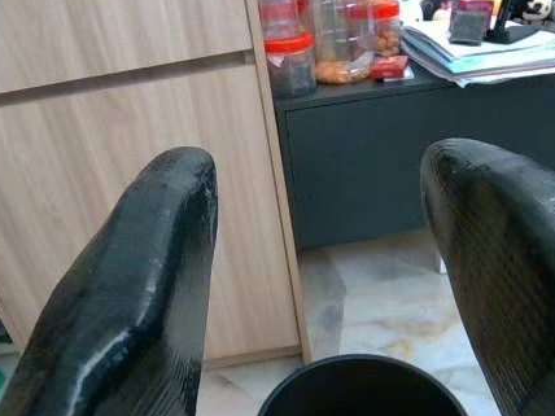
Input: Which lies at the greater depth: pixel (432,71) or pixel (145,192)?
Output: Pixel (432,71)
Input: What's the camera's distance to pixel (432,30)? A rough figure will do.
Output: 1.08m
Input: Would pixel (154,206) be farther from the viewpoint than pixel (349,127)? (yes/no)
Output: No
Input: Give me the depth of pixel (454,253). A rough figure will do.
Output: 0.09m
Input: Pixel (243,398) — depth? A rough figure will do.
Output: 1.10m
